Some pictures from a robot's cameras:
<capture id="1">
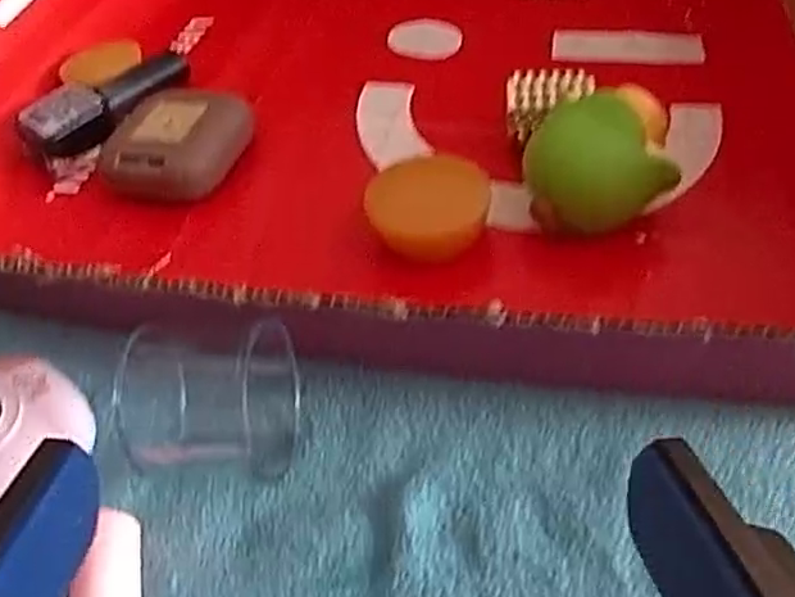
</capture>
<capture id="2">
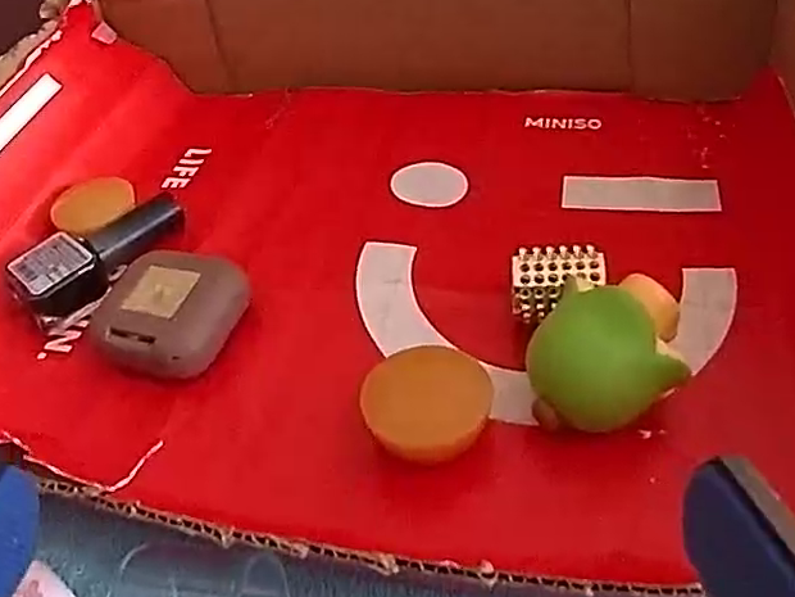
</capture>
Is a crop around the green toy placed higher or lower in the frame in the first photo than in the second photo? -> higher
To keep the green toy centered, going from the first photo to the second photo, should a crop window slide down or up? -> down
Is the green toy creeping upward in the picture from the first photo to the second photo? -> no
